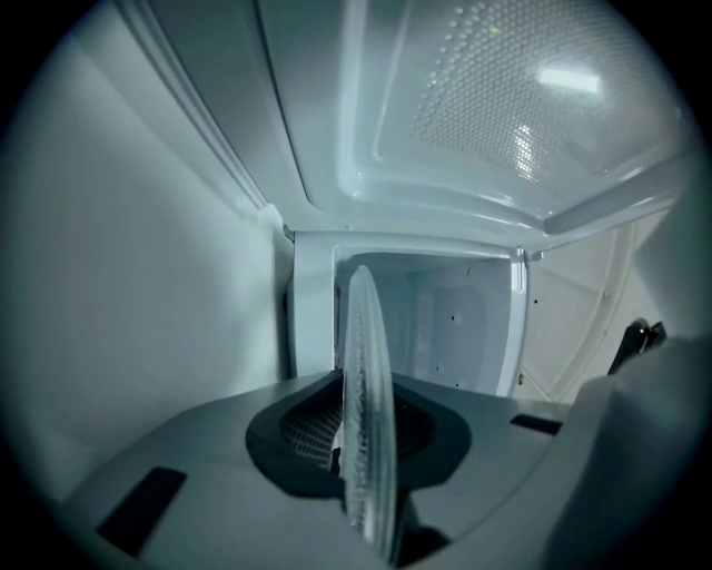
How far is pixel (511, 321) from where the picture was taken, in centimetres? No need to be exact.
13 centimetres from the camera.
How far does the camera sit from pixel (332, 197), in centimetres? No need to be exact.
Its depth is about 7 centimetres.
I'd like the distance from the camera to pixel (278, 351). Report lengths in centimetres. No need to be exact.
Maybe 13 centimetres.
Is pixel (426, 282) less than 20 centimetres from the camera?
no
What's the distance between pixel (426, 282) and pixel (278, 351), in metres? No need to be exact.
They're about 0.29 metres apart.
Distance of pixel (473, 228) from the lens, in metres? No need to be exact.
Its depth is about 0.09 metres.
